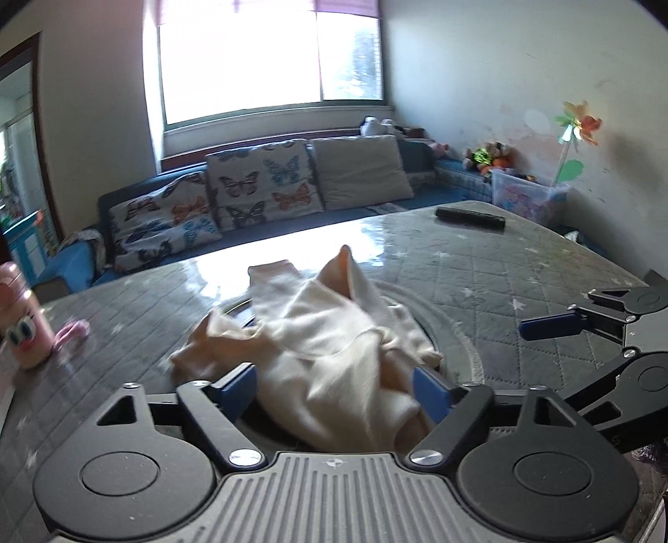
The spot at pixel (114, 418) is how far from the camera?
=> roughly 0.067m
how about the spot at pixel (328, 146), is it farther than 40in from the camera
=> yes
